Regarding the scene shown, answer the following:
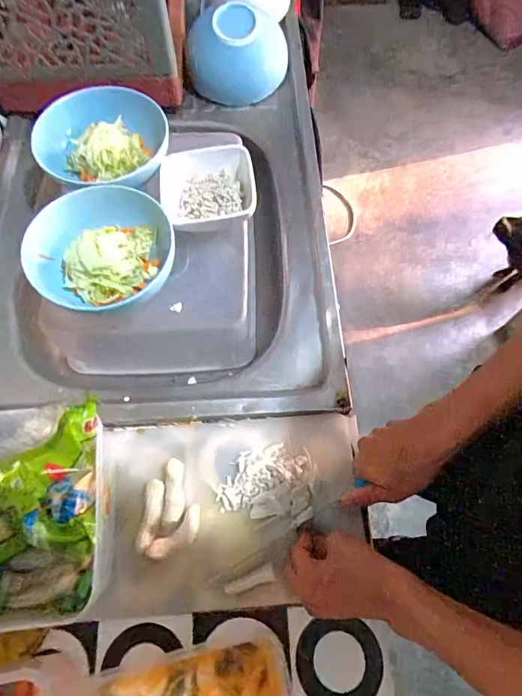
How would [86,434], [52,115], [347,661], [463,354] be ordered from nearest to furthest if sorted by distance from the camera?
[86,434] < [347,661] < [52,115] < [463,354]

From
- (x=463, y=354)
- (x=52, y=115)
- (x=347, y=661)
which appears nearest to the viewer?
(x=347, y=661)

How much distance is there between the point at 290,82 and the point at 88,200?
36.2 centimetres

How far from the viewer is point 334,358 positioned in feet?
1.773

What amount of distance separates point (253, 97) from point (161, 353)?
1.703ft

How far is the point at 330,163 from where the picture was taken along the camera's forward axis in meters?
1.619

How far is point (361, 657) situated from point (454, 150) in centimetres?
189.0

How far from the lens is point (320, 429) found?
1.696 ft

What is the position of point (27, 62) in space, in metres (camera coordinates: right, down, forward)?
(-0.322, -0.393, 0.583)

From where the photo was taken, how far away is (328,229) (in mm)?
1557

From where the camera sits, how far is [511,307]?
146.2 cm

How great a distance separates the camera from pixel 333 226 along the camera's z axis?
1.549 m

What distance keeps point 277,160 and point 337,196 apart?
38.47 inches

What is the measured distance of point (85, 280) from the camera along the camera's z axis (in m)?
0.499

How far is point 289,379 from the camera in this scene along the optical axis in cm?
53.4

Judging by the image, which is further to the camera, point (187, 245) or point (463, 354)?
point (463, 354)

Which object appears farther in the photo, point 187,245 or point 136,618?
point 187,245

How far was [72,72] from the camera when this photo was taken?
0.596 metres

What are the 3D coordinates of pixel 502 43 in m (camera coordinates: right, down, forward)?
(1.046, -1.315, 1.832)

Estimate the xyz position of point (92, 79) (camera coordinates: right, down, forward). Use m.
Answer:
(-0.241, -0.385, 0.607)

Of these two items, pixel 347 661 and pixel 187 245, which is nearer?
pixel 347 661

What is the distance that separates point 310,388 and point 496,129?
187.6cm

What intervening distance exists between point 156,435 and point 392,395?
3.218 ft
